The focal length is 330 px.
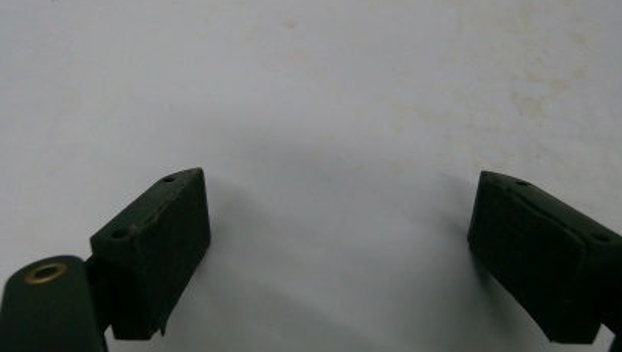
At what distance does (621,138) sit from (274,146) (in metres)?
0.151

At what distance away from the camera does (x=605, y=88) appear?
0.152m

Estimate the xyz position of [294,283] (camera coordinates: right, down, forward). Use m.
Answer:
(-0.006, 0.042, 0.128)

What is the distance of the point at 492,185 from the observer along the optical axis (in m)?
0.094

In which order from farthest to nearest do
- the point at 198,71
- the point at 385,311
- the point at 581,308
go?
the point at 198,71 → the point at 385,311 → the point at 581,308

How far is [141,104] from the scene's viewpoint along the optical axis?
6.23 inches

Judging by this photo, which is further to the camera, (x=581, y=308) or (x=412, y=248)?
(x=412, y=248)

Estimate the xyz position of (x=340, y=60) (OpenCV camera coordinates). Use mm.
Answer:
(15, -57, 163)

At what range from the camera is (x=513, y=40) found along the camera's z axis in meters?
0.163

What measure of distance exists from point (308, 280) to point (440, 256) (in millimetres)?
53

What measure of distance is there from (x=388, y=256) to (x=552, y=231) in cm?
6.4

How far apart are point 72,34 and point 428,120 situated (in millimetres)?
187

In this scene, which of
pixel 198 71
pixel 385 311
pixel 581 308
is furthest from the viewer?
pixel 198 71

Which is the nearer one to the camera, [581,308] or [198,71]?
[581,308]

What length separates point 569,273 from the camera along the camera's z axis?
2.80 inches

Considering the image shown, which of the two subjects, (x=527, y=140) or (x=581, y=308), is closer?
(x=581, y=308)

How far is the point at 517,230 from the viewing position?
0.085m

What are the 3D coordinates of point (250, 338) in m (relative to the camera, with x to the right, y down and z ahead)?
(-0.022, 0.060, 0.122)

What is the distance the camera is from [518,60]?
0.524 ft

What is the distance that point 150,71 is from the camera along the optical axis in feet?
0.541

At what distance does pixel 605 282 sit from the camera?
0.226 feet

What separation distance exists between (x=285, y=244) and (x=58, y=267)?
80mm

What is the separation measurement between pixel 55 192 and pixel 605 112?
0.809 feet
